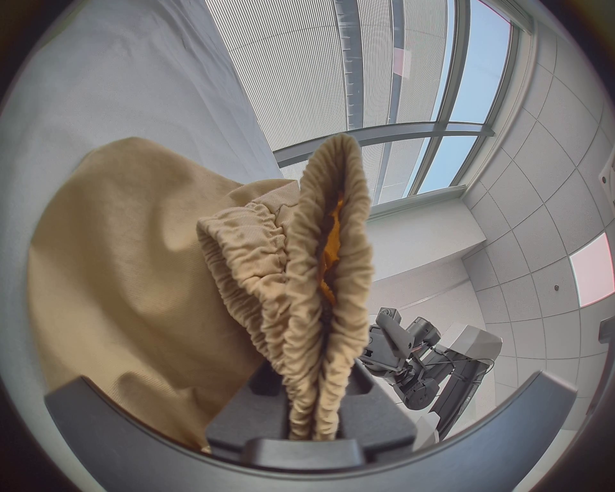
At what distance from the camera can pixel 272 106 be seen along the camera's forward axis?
34.92 inches

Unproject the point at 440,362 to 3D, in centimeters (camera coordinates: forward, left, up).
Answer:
(20.5, -23.6, -20.4)

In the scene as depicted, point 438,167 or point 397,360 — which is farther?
point 438,167

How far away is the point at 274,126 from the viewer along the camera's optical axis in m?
1.04

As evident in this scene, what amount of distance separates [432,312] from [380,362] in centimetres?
287.6

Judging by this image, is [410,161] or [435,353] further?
[410,161]

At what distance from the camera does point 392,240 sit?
1.93 meters

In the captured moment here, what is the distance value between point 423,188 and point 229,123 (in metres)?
2.45

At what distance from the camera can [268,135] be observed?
1.09 meters

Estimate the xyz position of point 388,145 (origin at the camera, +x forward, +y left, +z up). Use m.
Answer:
(1.267, -0.732, 0.916)

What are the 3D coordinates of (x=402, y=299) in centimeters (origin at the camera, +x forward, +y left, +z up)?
(230.0, -147.9, -82.0)

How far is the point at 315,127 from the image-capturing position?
1.11 metres

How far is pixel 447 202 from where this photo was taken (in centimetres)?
197.3

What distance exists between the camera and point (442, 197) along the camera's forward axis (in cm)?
194.9

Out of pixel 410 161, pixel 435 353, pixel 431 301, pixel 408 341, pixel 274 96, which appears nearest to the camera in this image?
pixel 408 341

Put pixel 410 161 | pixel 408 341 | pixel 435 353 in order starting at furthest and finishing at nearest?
1. pixel 410 161
2. pixel 435 353
3. pixel 408 341

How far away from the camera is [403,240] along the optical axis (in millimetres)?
1900

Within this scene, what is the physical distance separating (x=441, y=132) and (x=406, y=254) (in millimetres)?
1395

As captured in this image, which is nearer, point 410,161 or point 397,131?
point 397,131

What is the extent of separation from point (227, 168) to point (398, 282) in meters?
2.68

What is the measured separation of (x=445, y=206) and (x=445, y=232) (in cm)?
43.1

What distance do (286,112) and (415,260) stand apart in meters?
2.02

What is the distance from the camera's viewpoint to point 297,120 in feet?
3.37
